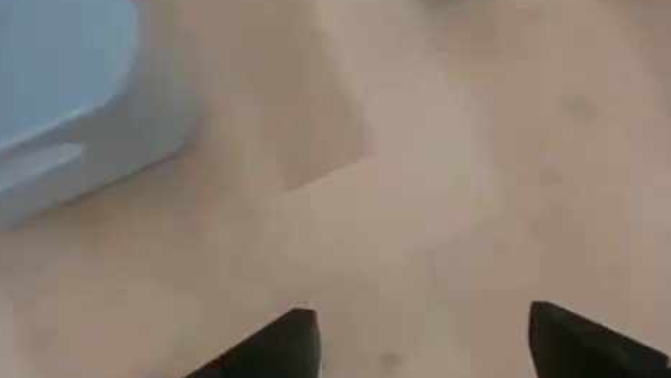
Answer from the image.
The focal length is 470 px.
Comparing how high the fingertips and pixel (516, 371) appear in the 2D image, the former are higher.
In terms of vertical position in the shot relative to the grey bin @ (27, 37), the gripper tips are further down.
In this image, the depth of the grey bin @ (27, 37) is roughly 215 millimetres.
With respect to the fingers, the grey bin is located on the left.
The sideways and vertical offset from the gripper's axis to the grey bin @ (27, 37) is 176 millimetres to the left and 68 millimetres up.
